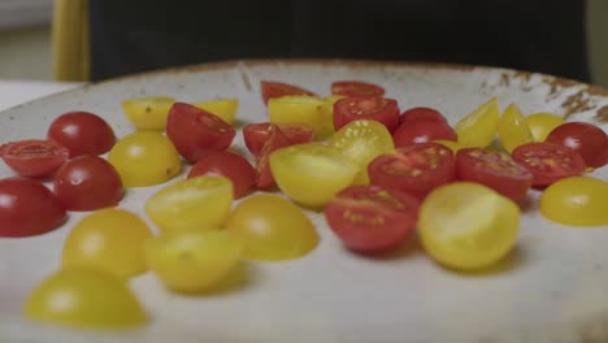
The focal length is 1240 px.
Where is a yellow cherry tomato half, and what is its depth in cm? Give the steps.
Pixel: (85, 300)
Edge pixels: (29, 296), (140, 305)
Size in pixels = √((140 - 29)² + (305 - 296)²) = 111 px
Actual size ≈ 2.6 cm
Depth = focal length × actual size / size in pixels = 1240 × 2.6 / 111 = 29.0 cm
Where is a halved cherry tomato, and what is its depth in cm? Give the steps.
Pixel: (468, 225)
Edge pixels: (418, 222), (519, 229)
Size in pixels = √((519 - 418)² + (229 - 222)²) = 101 px
Actual size ≈ 2.6 cm
Depth = focal length × actual size / size in pixels = 1240 × 2.6 / 101 = 31.9 cm
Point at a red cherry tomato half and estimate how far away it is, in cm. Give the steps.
Pixel: (372, 217)
Edge pixels: (325, 216), (416, 218)
Size in pixels = √((416 - 325)² + (218 - 216)²) = 91 px
Actual size ≈ 2.4 cm
Depth = focal length × actual size / size in pixels = 1240 × 2.4 / 91 = 32.7 cm
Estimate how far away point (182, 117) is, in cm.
40.4
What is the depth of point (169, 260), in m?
0.30
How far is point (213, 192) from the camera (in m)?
0.34
